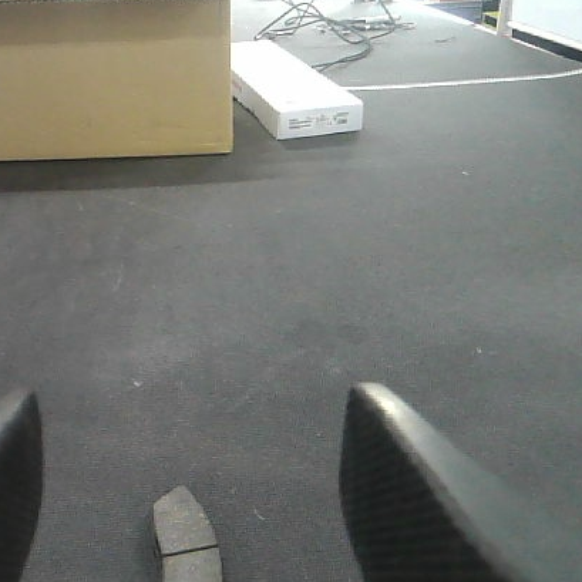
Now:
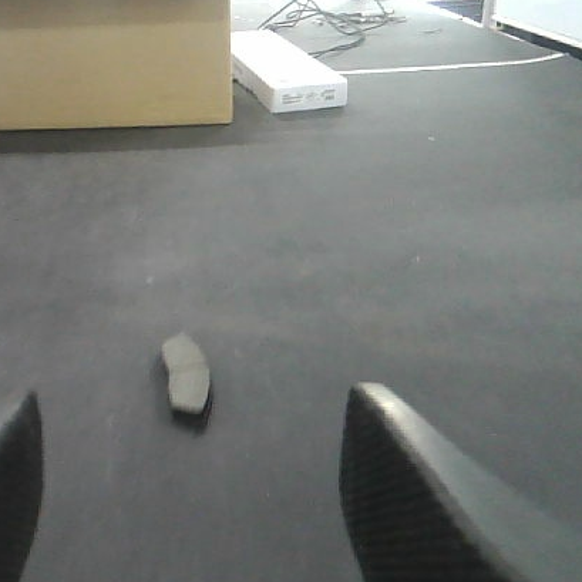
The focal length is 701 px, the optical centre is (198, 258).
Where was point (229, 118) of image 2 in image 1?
[230, 148]
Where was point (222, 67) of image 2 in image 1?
[221, 90]
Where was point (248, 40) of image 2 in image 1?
[246, 53]
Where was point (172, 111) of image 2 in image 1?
[164, 140]
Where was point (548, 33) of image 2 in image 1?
[572, 42]
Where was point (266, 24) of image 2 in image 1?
[264, 33]
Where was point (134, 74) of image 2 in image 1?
[119, 98]
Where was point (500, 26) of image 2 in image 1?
[516, 33]
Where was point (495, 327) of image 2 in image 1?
out of view
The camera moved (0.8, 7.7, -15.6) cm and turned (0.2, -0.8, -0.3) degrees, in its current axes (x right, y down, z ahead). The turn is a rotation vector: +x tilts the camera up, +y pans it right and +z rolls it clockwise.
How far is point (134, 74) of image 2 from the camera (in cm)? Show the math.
Match in image 1: (119, 98)
Lens distortion: small
Corrected for the turn = (119, 98) rotated by (-0.2, 0.8, 0.3) degrees = (130, 100)
Shift in y = 100 − 74 = 26 px
Pixels from centre = 100 − 258 = -158 px
Depth = (focal length × move down − pixels from centre × move ahead) ÷ shift = (701 × 7.7 − (-158) × (-15.6)) ÷ 26 = (5397.7 − 2464.8) ÷ 26 = 2932.9 ÷ 26 = 112.8 cm
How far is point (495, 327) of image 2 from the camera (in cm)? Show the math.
Match in image 1: out of view, so can't triangulate
Estimated depth ≈ 60.4 cm
